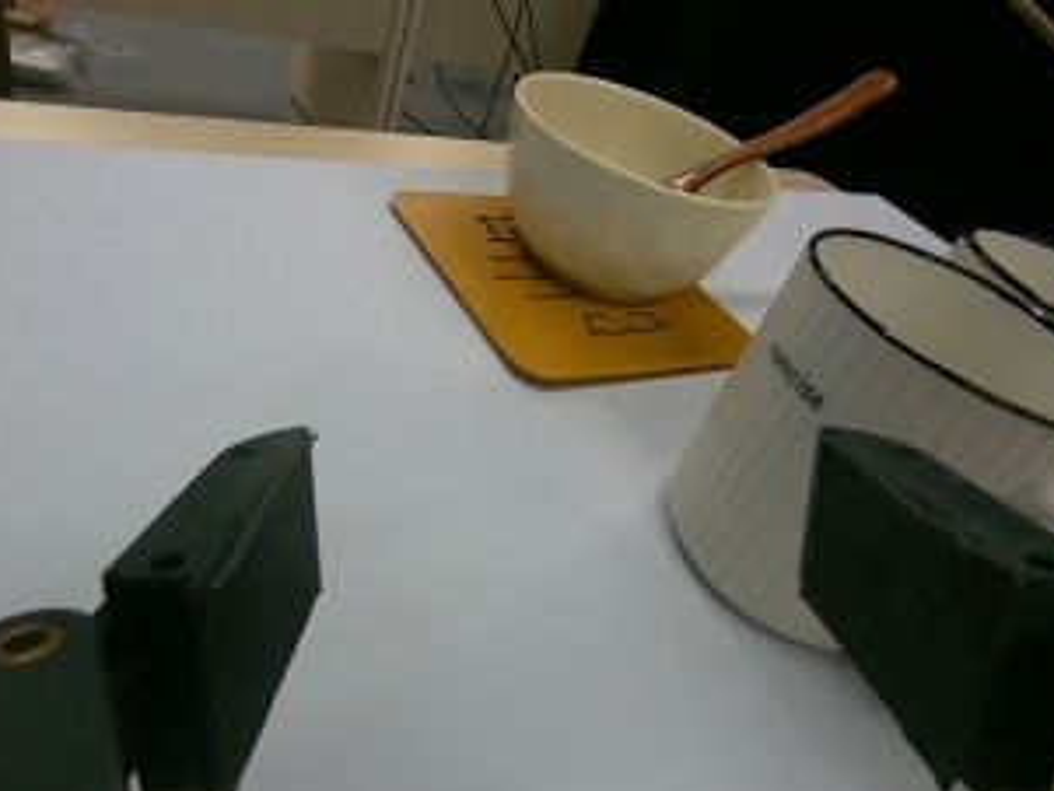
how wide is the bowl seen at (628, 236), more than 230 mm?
no
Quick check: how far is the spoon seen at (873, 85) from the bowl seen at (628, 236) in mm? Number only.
155
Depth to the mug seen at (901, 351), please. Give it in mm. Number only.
168
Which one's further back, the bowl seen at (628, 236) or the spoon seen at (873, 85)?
spoon
